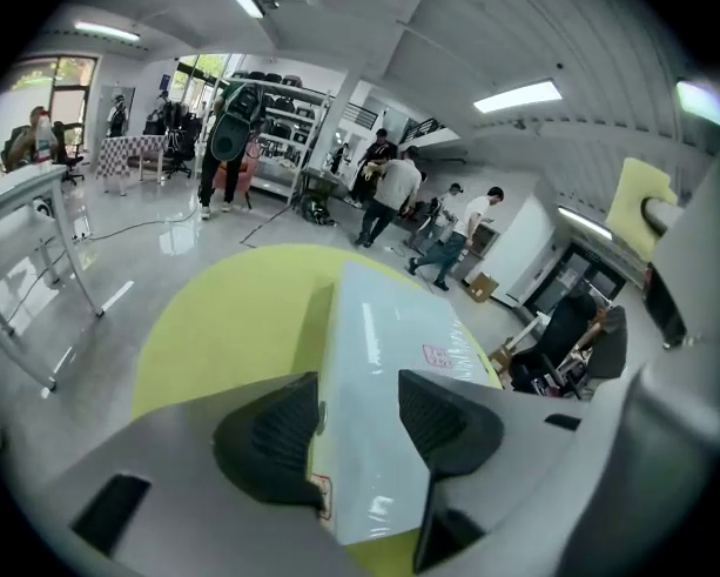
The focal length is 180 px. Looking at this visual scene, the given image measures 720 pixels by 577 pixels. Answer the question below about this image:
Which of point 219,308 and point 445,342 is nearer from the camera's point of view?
point 219,308

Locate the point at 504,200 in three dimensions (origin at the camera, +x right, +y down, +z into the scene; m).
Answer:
(2.982, -1.810, 2.845)

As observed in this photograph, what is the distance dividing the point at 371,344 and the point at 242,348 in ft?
0.45

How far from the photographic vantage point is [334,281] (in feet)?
1.10

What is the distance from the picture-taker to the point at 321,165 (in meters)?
2.73

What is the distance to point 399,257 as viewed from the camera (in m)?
2.94

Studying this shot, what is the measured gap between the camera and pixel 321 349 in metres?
0.21

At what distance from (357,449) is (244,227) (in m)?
2.13

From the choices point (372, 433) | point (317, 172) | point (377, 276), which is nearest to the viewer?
point (372, 433)

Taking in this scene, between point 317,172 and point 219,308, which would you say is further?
point 317,172

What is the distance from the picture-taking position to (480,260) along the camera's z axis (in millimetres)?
3193

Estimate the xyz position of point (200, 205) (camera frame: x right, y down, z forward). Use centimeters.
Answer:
(-193.8, -101.7, 158.6)

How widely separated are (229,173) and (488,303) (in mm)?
4813

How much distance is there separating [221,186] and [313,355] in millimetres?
2641

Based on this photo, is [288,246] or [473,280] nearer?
[288,246]

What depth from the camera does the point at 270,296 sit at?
235mm

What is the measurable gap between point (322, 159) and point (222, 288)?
3.39m

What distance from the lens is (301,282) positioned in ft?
0.94

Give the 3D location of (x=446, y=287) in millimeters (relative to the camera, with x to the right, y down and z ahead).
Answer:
(1386, -18, 2669)

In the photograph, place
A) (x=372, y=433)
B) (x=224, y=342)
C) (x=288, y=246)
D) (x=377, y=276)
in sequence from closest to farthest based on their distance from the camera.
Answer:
(x=372, y=433), (x=224, y=342), (x=377, y=276), (x=288, y=246)

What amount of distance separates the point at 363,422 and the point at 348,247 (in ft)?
7.65

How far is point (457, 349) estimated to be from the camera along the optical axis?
0.24m

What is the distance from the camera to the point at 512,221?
2.66 m
